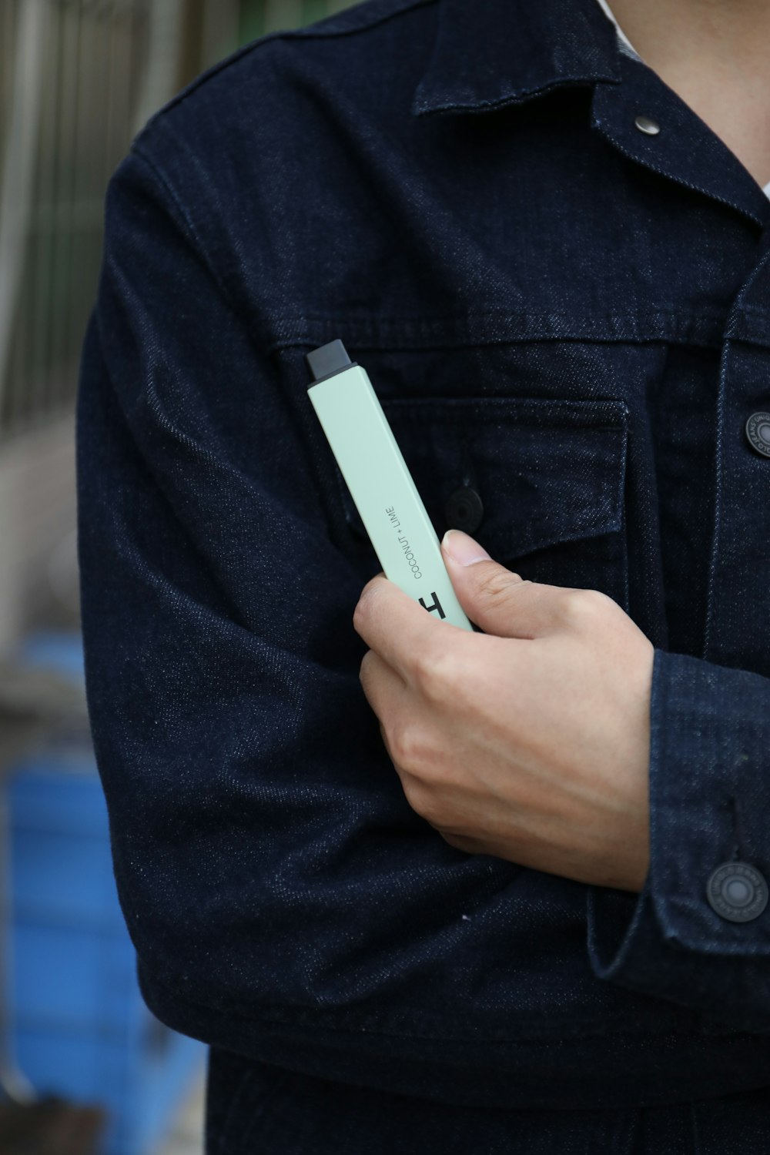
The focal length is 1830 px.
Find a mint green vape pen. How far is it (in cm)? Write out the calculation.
Pixel: (381, 482)
Opposite edges: (319, 348), (455, 625)
Span in pixels = sqrt((455 - 319)^2 + (625 - 348)^2) = 309 px
Physical span: about 8.3 cm
Depth = focal length * physical span / span in pixels = 1830 * 8.3 / 309 = 49.2 cm
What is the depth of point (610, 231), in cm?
50.1
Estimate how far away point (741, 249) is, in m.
0.497
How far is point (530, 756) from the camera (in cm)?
45.4
